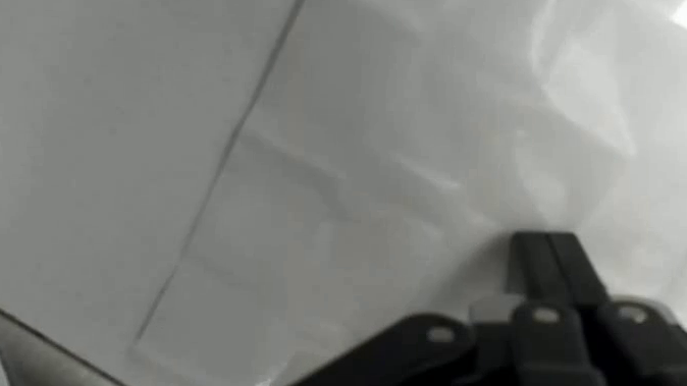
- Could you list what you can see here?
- A black gripper, a crinkled whitish sheet, a pale flat surface
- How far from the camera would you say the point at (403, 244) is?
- 171 millimetres.
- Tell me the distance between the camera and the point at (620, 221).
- 165 millimetres.
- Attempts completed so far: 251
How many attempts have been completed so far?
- 251 attempts
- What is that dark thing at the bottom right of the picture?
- It is a black robot gripper with jointed fingers.
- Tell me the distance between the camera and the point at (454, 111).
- 164 millimetres.
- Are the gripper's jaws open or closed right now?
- Closed
